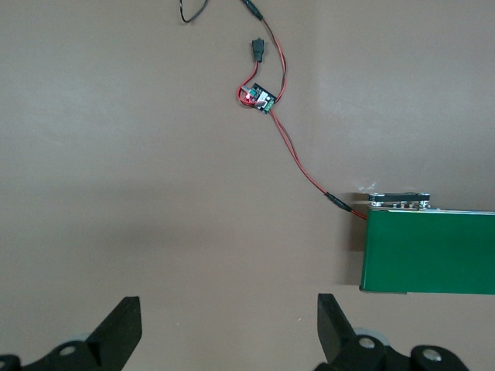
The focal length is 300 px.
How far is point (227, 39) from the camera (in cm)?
53.5
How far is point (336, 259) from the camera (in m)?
0.598
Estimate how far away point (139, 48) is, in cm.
53.7
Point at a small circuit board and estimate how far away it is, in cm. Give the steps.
Pixel: (264, 100)
Endpoints: (249, 90), (271, 106)
Size in the image = √((271 - 249)² + (106 - 90)²) = 27 px
True size ≈ 4.9 cm
Distance from the camera = focal length · true size / size in the image = 300 · 4.9 / 27 = 54.4 cm
